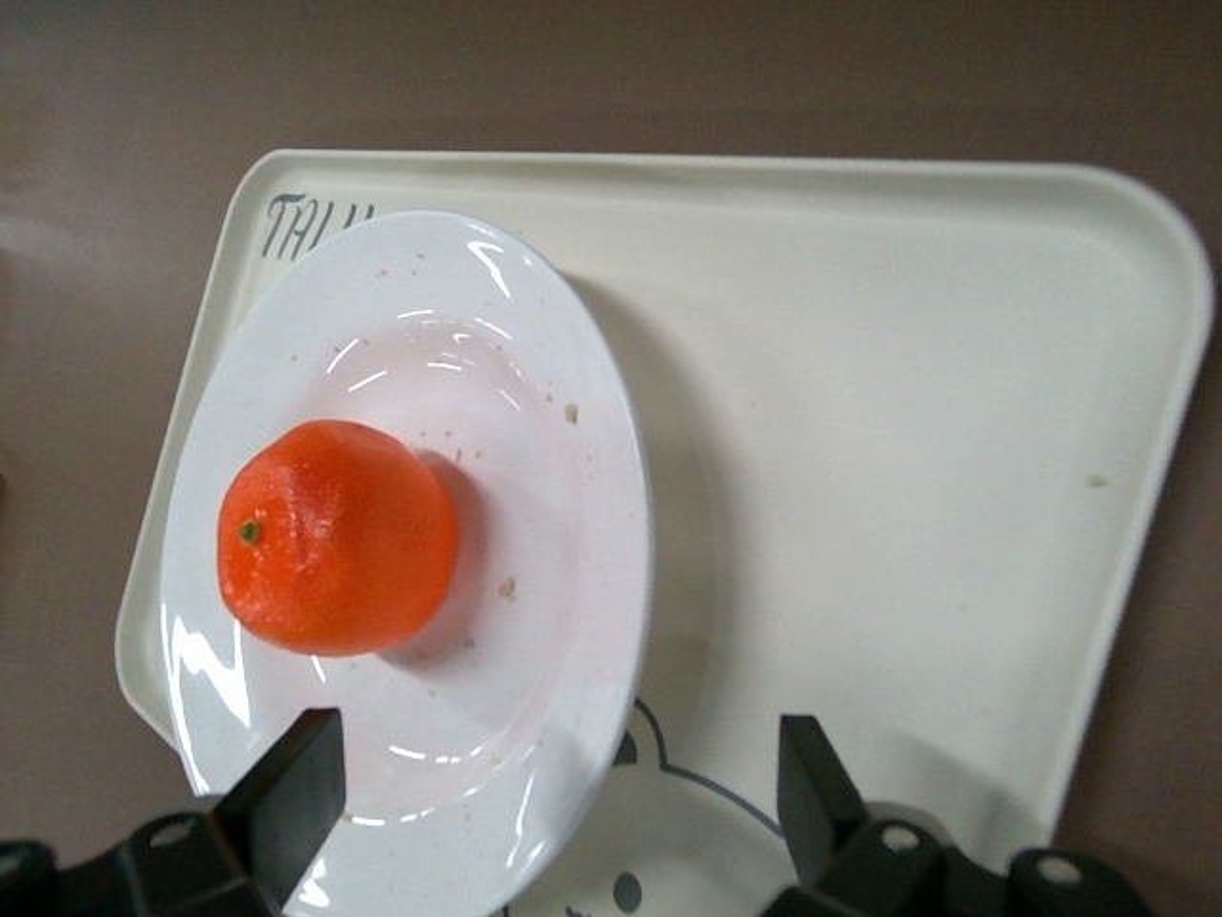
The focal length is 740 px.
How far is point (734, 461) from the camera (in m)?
0.204
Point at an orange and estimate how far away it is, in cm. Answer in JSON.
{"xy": [337, 526], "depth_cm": 20.6}
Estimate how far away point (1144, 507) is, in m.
0.148
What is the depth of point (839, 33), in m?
0.208
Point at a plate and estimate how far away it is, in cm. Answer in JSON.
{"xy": [426, 329], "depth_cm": 25.0}
